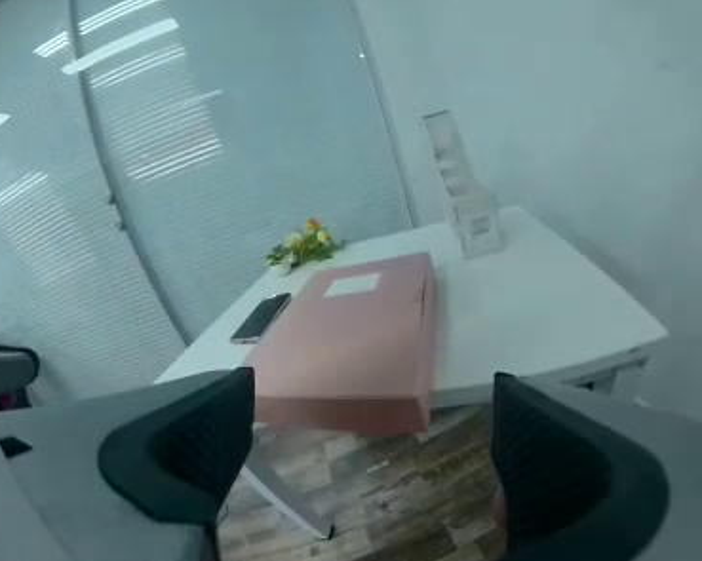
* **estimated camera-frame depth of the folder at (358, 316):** 40.5 cm
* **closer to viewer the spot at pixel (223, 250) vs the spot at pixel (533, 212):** the spot at pixel (533, 212)
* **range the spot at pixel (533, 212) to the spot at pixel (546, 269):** 56.2 cm
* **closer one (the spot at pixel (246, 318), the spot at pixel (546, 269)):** the spot at pixel (546, 269)
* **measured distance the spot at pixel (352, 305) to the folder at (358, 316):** 3.5 cm
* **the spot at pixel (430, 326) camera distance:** 38.5 cm
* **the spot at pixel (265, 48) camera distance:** 84.2 cm
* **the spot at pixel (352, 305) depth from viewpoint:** 43.6 cm
